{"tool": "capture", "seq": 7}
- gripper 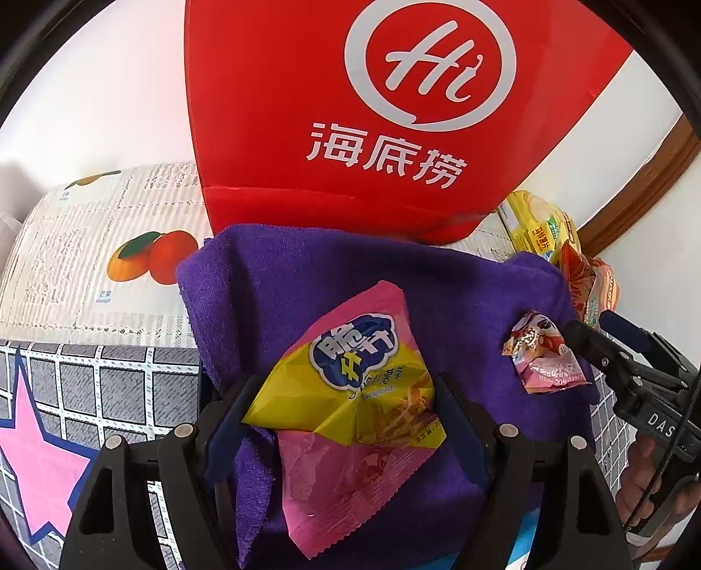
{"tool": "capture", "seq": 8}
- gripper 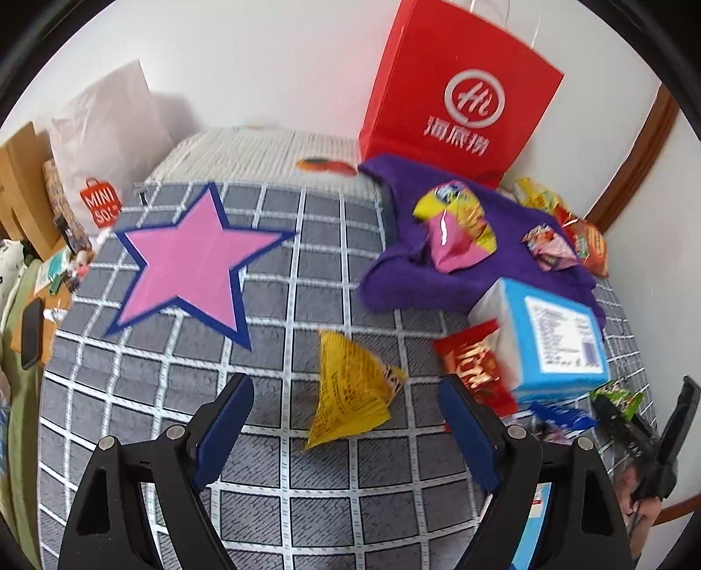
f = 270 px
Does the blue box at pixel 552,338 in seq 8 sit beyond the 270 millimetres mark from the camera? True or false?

false

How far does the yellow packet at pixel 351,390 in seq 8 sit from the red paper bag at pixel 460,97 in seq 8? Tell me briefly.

roughly 347 millimetres

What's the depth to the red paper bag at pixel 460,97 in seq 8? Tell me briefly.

Approximately 237 millimetres.

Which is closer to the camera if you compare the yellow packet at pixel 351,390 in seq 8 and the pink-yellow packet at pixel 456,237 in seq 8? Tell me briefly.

The yellow packet, it seems.

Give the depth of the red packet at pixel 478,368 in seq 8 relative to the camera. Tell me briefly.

Estimated at 166 millimetres.

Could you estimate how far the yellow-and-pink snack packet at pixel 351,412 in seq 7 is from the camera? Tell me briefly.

86 millimetres.

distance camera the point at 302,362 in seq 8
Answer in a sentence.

Its depth is about 176 millimetres.

